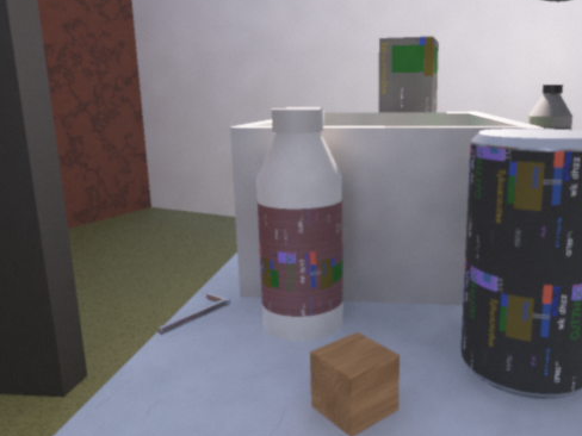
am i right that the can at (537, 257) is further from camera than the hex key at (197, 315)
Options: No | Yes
No
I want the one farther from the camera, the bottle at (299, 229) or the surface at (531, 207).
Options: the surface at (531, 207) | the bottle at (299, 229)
the bottle at (299, 229)
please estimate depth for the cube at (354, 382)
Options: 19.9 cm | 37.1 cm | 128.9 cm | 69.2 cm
19.9 cm
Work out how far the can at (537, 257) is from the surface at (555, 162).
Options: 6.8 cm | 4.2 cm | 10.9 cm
4.2 cm
